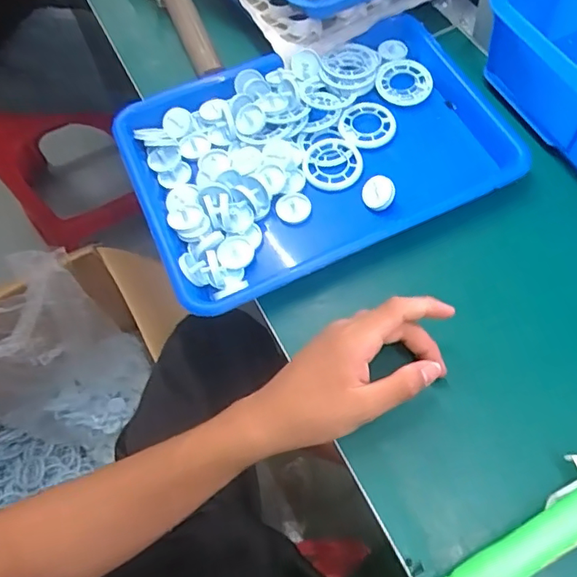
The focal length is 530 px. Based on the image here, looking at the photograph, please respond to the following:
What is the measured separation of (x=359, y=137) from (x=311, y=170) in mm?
60

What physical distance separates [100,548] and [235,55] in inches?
19.92

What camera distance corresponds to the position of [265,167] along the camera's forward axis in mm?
491

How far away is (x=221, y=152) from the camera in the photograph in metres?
0.52

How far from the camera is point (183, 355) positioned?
71.0cm

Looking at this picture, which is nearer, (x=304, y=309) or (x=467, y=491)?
(x=467, y=491)

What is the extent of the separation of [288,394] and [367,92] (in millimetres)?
325

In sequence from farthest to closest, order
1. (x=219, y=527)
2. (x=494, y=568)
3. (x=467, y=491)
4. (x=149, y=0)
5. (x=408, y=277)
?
1. (x=149, y=0)
2. (x=219, y=527)
3. (x=408, y=277)
4. (x=467, y=491)
5. (x=494, y=568)

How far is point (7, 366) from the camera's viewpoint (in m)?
0.85

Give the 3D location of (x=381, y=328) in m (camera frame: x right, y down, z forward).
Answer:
(0.065, 0.028, 0.358)

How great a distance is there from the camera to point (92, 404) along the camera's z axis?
41.31 inches

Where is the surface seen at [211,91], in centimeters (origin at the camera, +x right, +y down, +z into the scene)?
(-7.5, -20.3, 55.5)

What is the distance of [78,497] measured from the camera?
1.375 feet

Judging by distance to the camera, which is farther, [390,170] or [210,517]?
[210,517]

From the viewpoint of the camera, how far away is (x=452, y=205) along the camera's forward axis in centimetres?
44.2

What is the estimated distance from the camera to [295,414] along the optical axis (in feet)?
1.19

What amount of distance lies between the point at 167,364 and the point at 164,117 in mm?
321

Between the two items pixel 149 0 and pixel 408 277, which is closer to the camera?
pixel 408 277

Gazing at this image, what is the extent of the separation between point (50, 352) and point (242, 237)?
54.2cm

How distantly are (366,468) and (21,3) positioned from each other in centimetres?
76.8

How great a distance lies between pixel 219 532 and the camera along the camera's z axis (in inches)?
21.29

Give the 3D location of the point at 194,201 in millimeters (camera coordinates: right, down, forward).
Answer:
(-81, -79, 494)

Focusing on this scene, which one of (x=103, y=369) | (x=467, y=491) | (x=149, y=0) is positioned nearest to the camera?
(x=467, y=491)
